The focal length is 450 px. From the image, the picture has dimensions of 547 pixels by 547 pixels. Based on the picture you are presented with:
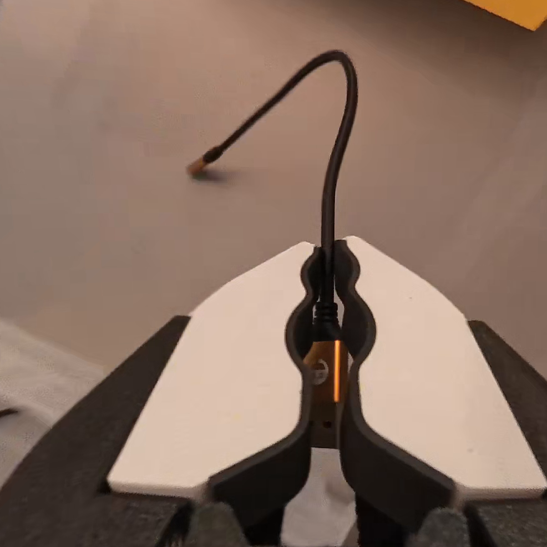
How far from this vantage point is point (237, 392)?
79 mm

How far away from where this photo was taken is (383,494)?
0.069 metres

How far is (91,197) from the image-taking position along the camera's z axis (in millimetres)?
340

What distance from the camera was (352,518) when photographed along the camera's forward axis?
0.824 ft

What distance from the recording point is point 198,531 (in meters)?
0.059

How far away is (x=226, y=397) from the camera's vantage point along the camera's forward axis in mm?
78

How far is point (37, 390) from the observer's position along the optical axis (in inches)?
9.77

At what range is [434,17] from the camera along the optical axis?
29.6cm
